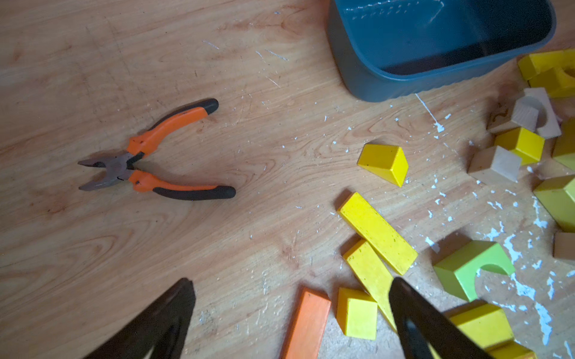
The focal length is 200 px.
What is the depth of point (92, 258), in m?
0.209
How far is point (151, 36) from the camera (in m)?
0.263
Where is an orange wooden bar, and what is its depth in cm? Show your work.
Position in the image: (306, 323)
Opposite edges: (291, 322), (324, 331)
Apparent span = sqrt((324 - 291)**2 + (331 - 322)**2) = 34 px
True span ~ 3.3 cm
Distance from the camera = focal length * true span / apparent span = 200 * 3.3 / 34 = 19.4 cm
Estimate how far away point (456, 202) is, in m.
0.243
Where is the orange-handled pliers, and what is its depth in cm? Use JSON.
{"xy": [142, 181], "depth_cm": 20.6}
